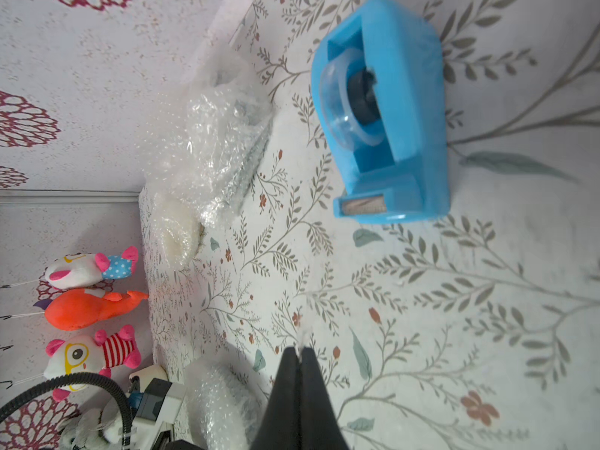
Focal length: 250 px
<question>Tell me if the blue tape dispenser located at column 386, row 112 is beyond 7 cm from the camera.</question>
<answer>Yes.</answer>
<question>Please tell me the depth of the spot at pixel column 260, row 58 as seen from the camera. A rough figure will do.</question>
<answer>About 25 cm.</answer>
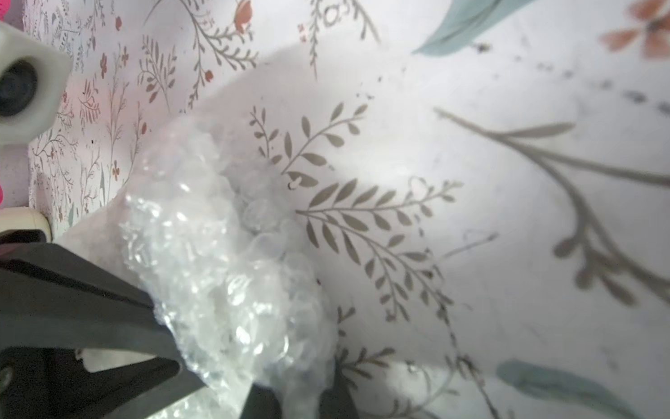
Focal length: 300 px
<question>Tell me if the spot at pixel column 387, row 224 is beyond 20 cm from the camera.</question>
<answer>No.</answer>
<question>Please tell me the depth of the spot at pixel column 377, row 127 as seen from the camera. A rough figure will do.</question>
<answer>About 9 cm.</answer>
